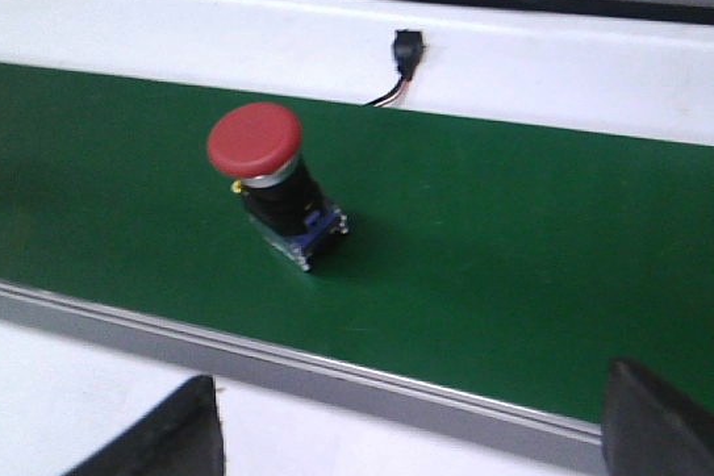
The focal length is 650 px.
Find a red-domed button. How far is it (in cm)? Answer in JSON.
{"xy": [255, 140], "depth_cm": 23.7}
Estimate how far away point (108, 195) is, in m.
0.347
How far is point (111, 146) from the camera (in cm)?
36.8
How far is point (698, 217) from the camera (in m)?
0.290
